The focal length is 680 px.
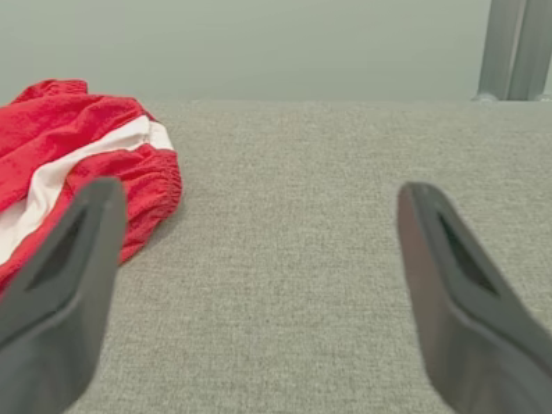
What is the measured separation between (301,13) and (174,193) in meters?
0.462

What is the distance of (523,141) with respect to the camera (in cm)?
43.4

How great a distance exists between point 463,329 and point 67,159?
0.292 metres

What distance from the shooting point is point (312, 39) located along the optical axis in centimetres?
77.2

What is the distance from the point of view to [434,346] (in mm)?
88

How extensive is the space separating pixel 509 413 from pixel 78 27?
0.778 meters

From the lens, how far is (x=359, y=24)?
2.493ft

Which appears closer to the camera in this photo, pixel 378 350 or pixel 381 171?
pixel 378 350

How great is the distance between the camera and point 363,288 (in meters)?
0.316

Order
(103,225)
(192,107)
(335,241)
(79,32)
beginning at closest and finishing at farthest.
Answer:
1. (103,225)
2. (335,241)
3. (192,107)
4. (79,32)

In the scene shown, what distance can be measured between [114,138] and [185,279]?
0.087 meters

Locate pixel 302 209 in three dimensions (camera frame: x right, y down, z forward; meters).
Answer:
(0.014, 0.001, 0.368)

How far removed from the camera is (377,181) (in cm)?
39.2

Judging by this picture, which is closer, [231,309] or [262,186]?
[231,309]

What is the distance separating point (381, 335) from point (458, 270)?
21.0 cm

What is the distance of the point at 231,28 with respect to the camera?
30.18 inches

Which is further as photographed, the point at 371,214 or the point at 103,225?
the point at 371,214

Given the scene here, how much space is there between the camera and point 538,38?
2.512ft

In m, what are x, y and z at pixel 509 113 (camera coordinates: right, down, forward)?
(0.161, -0.065, 0.473)

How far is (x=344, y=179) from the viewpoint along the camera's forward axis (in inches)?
15.46

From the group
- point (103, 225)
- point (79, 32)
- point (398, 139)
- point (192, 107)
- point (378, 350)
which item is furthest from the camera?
point (79, 32)

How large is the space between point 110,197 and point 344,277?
0.768 feet

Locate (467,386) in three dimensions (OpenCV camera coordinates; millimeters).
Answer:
(23, 21, 82)
